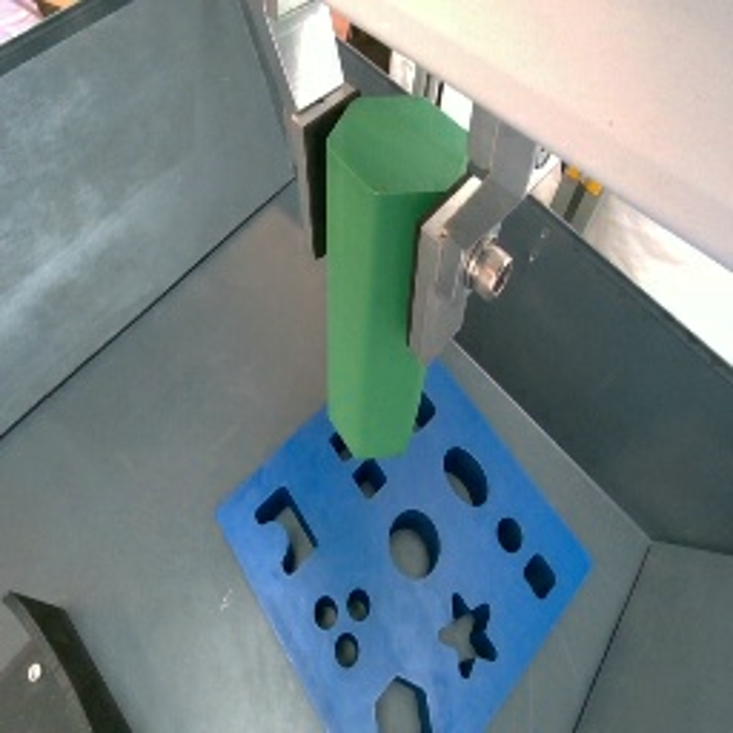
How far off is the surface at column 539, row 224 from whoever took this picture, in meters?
0.395

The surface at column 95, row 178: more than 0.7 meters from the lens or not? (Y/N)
N.

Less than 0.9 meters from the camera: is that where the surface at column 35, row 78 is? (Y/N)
Y.

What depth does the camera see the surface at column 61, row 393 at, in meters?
0.460

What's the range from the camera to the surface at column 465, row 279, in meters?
0.111

